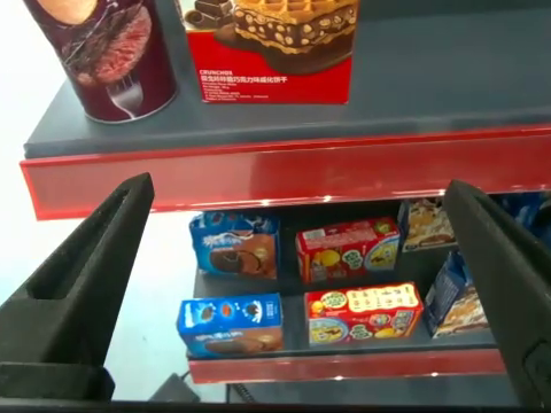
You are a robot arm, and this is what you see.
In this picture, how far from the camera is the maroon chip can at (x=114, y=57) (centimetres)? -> 20.3 centimetres
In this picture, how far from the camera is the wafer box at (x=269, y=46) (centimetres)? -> 20.4 centimetres
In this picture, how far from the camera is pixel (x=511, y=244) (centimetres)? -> 9.5 centimetres
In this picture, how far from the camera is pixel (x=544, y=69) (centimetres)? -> 24.9 centimetres
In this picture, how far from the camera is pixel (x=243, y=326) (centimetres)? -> 45.5 centimetres
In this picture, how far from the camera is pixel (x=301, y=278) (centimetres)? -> 57.0 centimetres
